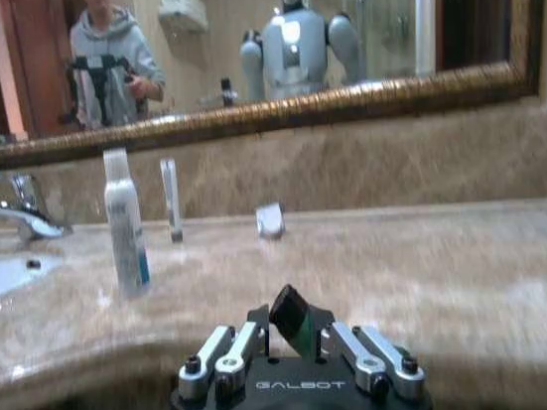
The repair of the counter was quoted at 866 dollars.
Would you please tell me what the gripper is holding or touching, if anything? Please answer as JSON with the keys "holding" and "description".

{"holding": true, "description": "a small dark object with a green part, held between the gripper's fingers"}

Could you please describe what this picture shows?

A robot gripper holds a small dark and green object in front of a marble-like bathroom counter with a sink, a faucet and a few small items, while a gold-framed mirror reflects a robot and a person in a grey hoodie.

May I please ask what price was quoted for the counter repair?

866 dollars

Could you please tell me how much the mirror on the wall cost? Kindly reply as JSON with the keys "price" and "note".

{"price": null, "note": "The price of the mirror cannot be told from the photo."}

Estimate the distance from the camera to the spot at pixel (x=295, y=325). (in cm) No need to be exact. Number only.

20

